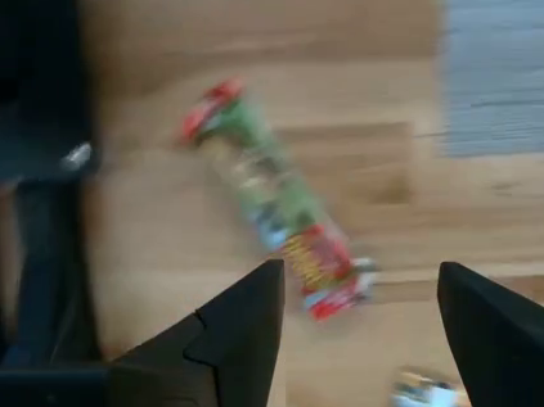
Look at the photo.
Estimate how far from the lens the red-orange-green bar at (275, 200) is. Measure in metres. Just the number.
0.228

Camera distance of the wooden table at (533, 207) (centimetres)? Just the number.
20.9

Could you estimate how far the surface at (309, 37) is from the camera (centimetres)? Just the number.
21.0

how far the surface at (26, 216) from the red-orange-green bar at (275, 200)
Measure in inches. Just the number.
5.0

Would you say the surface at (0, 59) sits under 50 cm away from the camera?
yes

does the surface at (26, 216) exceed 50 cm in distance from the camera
no

